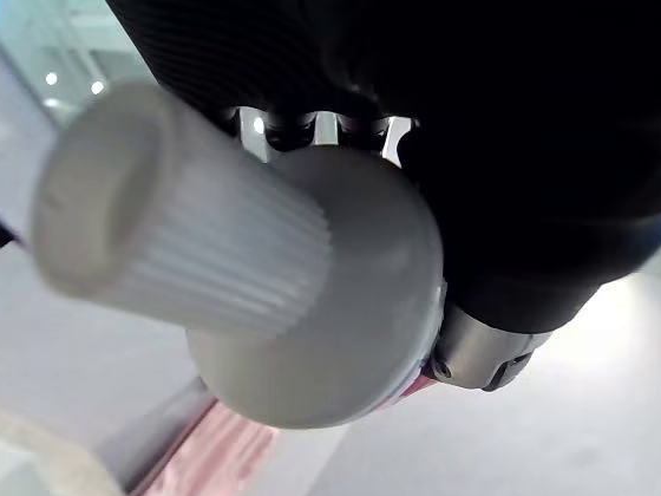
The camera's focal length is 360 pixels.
> Tell me whether the pink cloth at 187,495 needs to go down or up in the image to reach the white ribbed cap at 161,222. Format: JSON
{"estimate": "up"}
> which direction in depth does the pink cloth at 187,495 travel to get to the white ribbed cap at 161,222: farther from the camera or closer to it? Format: JSON
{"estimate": "closer"}
> which way would the pink cloth at 187,495 have to go, left or right, to be in the middle of the frame horizontally? Format: JSON
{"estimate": "right"}
> Is the white ribbed cap at 161,222 narrower than a width of 2 in? Format: JSON
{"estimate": true}
> If the camera stays put, does the white ribbed cap at 161,222 need to go right or left to end up horizontally centred? Format: JSON
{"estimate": "right"}
